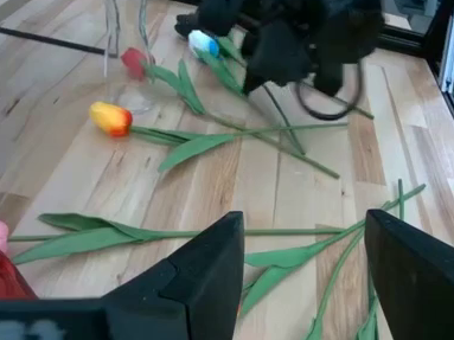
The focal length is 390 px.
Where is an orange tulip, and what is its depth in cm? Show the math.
Position in the image: (112, 116)
Edges: (105, 132), (114, 105)
Size in the image = √((114 - 105)² + (132 - 105)²) = 28 px
Actual size ≈ 3.1 cm
Distance = focal length · actual size / size in the image = 390 · 3.1 / 28 = 43.2 cm
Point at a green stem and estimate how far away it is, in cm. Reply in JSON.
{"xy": [215, 117], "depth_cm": 47.6}
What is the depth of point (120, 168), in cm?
39.0
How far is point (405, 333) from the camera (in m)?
0.083
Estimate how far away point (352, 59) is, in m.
0.361
